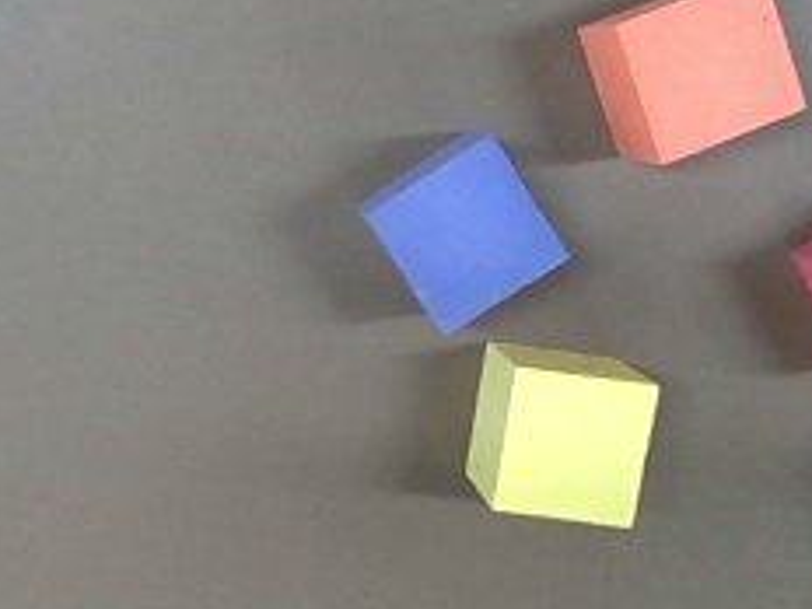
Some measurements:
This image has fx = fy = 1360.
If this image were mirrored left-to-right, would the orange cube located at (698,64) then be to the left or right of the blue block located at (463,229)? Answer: left
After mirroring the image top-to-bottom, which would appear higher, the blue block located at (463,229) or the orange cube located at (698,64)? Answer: the blue block
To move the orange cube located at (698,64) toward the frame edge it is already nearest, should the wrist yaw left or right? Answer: left
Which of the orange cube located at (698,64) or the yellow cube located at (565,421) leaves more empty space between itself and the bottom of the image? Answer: the orange cube
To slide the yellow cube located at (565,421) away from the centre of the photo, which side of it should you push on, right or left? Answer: left
